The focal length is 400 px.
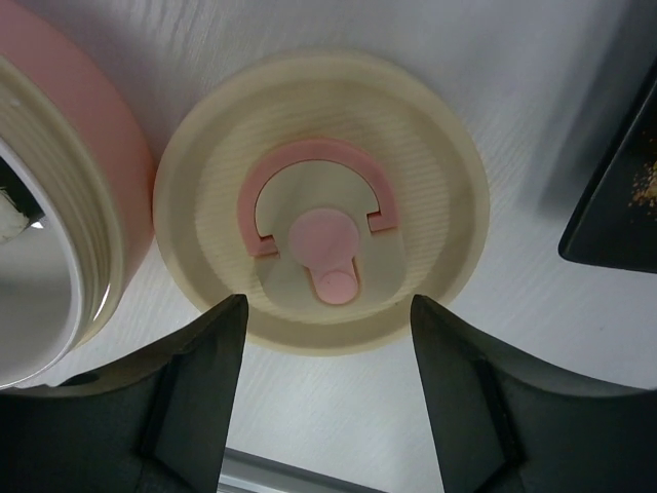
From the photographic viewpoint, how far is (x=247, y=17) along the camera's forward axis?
120mm

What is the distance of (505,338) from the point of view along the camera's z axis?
193mm

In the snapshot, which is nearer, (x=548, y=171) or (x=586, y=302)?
(x=548, y=171)

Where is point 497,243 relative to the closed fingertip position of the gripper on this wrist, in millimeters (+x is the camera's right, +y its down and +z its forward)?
(69, -22, 15)

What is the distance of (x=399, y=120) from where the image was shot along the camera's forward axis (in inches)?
4.83

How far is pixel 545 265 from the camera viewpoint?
0.171 metres

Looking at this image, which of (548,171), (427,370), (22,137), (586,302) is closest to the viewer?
(22,137)

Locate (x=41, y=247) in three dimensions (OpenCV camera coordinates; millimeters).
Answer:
(-106, -1, 145)

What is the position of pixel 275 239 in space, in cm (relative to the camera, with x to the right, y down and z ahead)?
(-2.0, -0.4, 14.1)

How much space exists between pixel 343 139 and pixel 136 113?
0.070 metres

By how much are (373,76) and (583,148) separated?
85 mm

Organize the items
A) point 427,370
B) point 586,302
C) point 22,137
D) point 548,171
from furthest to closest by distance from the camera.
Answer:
1. point 586,302
2. point 548,171
3. point 427,370
4. point 22,137

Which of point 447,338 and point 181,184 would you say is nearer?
point 447,338

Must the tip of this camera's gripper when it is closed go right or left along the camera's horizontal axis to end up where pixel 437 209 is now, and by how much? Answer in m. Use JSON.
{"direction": "right", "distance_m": 0.038}

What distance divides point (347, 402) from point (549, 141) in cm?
15.7

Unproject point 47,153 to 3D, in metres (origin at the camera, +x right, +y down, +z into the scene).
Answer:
(-0.066, -0.022, 0.092)

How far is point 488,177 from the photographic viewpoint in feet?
0.488

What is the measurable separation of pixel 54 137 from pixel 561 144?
0.156 meters

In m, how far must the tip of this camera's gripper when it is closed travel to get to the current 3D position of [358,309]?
0.017

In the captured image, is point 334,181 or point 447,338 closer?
point 447,338

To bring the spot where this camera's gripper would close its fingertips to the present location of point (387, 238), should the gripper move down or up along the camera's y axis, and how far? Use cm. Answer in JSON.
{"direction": "up", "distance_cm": 2.4}

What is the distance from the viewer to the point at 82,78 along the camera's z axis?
111 mm

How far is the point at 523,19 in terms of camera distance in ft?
0.398

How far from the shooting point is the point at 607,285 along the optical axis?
0.581 feet

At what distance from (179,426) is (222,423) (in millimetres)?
34

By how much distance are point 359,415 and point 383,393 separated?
0.070ft

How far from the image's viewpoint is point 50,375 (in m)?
0.199
